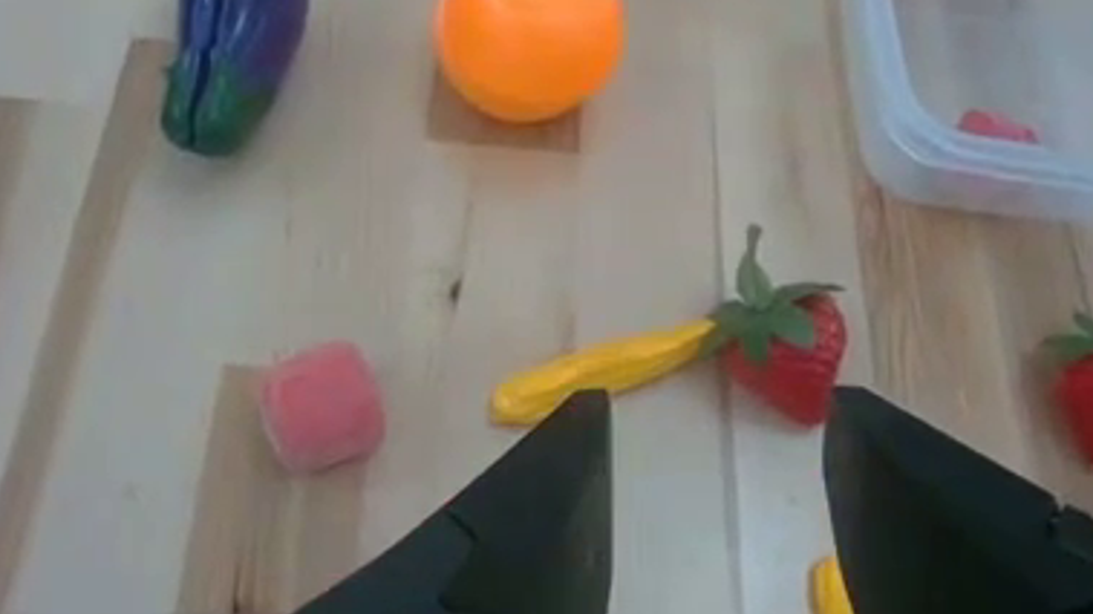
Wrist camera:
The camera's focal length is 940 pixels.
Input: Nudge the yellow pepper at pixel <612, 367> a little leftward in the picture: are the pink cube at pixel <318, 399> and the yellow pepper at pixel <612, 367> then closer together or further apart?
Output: closer together
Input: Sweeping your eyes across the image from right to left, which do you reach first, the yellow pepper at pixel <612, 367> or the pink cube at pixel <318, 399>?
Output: the yellow pepper
